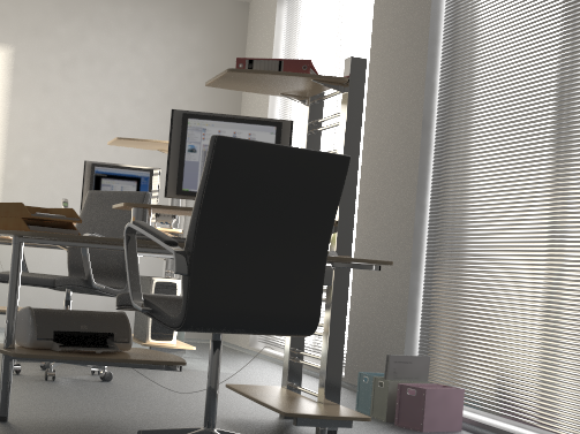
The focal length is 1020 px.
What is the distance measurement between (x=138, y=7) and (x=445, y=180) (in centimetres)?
423

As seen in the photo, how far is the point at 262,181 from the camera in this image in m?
3.11

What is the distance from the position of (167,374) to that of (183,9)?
389cm

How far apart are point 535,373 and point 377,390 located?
0.82 meters

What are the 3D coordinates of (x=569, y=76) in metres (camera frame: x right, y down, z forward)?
(1.18, -0.59, 4.37)

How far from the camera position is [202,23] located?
29.0ft

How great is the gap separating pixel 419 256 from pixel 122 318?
1.92 m

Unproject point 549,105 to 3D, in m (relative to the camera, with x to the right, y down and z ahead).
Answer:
(1.12, -0.48, 4.48)

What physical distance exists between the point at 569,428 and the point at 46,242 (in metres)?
2.20

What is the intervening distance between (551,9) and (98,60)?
15.9 ft

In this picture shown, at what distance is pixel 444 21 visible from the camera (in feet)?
18.3

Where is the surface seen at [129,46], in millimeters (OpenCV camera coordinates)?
(-1351, -1436, 8630)

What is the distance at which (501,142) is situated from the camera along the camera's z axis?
4.84 m

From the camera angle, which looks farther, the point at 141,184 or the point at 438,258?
the point at 141,184

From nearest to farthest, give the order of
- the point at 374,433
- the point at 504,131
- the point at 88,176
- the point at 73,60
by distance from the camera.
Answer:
the point at 374,433, the point at 504,131, the point at 88,176, the point at 73,60

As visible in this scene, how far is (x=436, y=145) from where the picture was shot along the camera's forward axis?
5.47 m

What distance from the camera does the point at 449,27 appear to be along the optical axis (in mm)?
5482

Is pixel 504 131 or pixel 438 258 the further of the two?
pixel 438 258

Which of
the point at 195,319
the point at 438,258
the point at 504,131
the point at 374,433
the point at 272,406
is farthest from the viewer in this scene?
the point at 438,258

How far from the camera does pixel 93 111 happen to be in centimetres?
852

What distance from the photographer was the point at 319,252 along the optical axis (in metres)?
3.29

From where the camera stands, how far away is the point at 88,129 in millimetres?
8500
